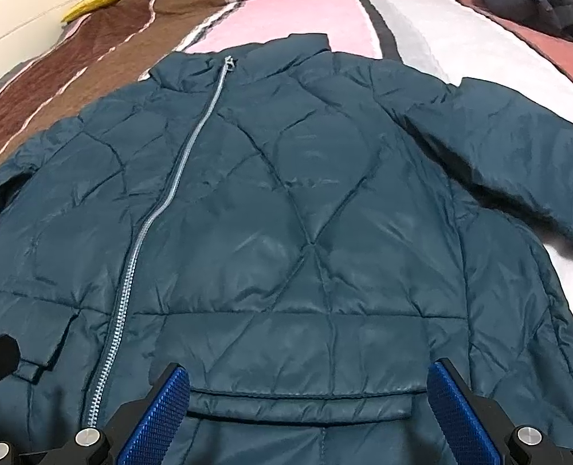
* **teal quilted puffer jacket pixel:** (289, 231)
